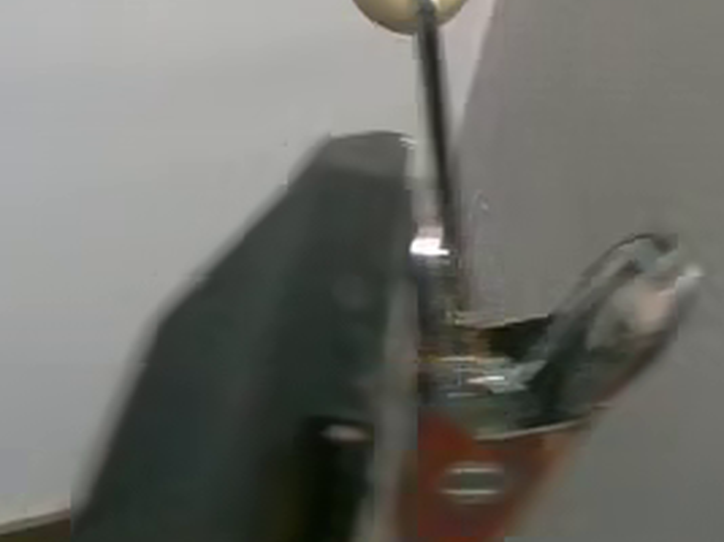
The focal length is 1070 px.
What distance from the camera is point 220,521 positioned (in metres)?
0.062

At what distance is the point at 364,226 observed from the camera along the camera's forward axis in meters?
0.082

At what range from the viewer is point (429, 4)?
122mm

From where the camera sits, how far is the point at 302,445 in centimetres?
6.6

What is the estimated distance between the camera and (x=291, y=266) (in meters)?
0.075
